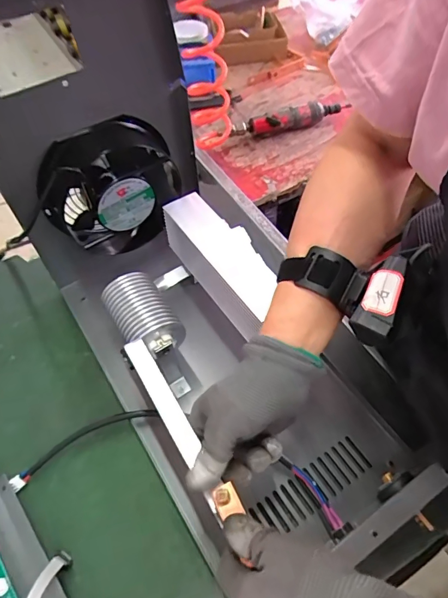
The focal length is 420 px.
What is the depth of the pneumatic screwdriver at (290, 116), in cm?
82.3
